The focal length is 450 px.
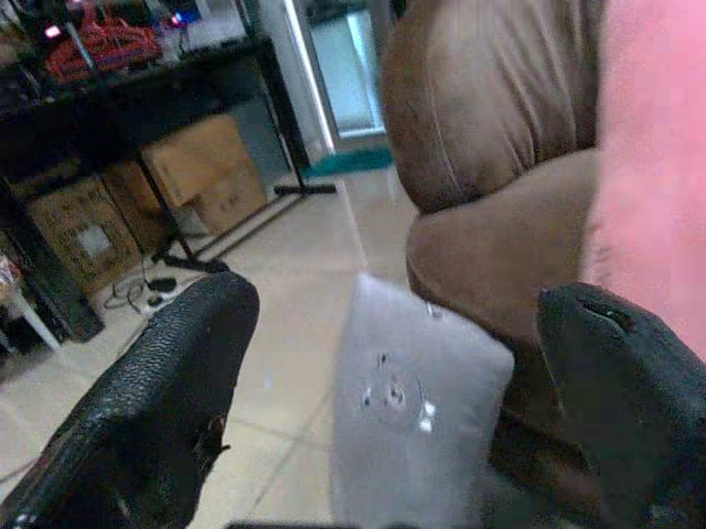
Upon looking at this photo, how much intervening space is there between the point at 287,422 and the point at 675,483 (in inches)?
36.48

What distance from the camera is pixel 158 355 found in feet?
0.21

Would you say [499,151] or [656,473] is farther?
[499,151]

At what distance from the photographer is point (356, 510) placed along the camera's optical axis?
54.5 cm

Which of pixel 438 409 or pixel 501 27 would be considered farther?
pixel 501 27

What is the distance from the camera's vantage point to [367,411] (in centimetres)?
50.2

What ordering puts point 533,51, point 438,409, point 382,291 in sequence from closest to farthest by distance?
1. point 438,409
2. point 382,291
3. point 533,51

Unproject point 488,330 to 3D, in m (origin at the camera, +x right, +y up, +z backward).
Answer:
(0.139, -0.071, -0.489)

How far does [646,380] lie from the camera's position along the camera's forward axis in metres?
0.07

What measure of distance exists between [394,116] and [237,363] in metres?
0.61

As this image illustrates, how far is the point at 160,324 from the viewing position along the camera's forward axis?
0.235ft

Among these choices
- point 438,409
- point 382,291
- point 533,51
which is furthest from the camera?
point 533,51

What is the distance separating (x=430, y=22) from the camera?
64.6cm

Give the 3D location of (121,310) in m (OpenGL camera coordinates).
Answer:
(-0.829, -0.158, -1.546)

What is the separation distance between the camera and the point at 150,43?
1367 millimetres

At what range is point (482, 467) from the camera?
0.45m

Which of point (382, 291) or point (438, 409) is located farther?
point (382, 291)

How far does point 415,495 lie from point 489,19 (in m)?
0.66

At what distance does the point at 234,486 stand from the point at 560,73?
2.999 feet

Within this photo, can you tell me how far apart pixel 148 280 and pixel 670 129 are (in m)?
1.74

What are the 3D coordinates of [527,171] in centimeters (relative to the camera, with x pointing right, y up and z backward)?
(27.2, 15.2, -72.9)

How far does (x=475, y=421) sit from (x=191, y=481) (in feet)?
1.32

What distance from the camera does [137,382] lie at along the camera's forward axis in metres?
0.06
